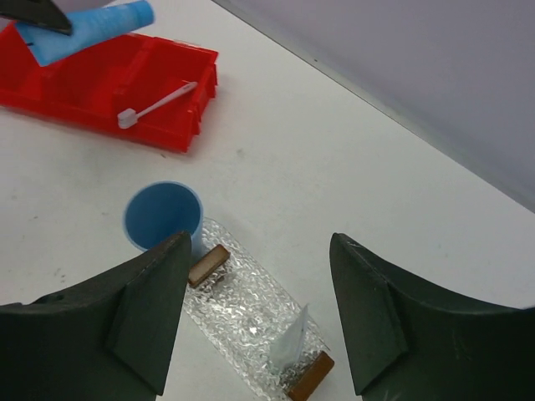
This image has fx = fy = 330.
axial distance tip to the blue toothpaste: 309mm
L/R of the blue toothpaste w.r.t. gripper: left
